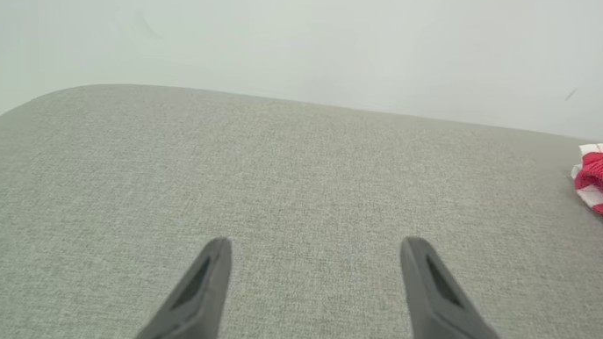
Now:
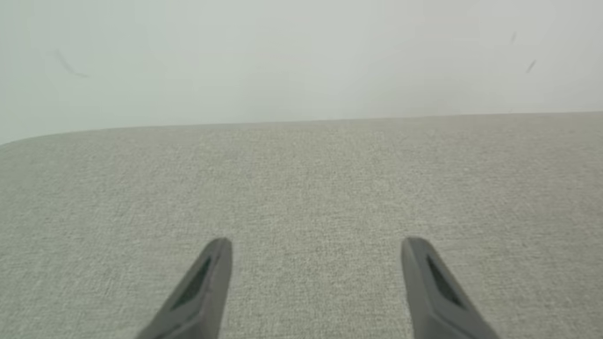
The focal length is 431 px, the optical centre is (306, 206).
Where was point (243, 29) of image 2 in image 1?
[309, 17]
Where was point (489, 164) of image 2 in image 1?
[515, 168]
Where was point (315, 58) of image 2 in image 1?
[370, 54]
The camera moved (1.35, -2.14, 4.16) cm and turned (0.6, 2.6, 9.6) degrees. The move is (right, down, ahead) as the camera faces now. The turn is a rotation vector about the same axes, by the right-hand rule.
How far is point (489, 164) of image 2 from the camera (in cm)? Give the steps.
In image 1: (515, 168)
Lens distortion: small
With the camera's turn undone = (515, 168) rotated by (-0.6, -2.6, -9.6) degrees = (483, 141)
Disparity in y = 141 − 164 = -23 px
Pixels from centre = 141 − 206 = -65 px
Depth = (focal length × move down − pixels from centre × move ahead) / disparity = (431 × (-2.14) − (-65) × 4.16) / (-23) = (-922.34 − (-270.4)) / (-23) = -651.94 / (-23) = 28.3 cm
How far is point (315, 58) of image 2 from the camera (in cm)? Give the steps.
In image 1: (370, 54)
Lens distortion: small
With the camera's turn undone = (370, 54) rotated by (-0.6, -2.6, -9.6) degrees = (324, 53)
Disparity in x = 324 − 315 = 9 px, too small to triangulate
Estimated depth ≈ 50.2 cm
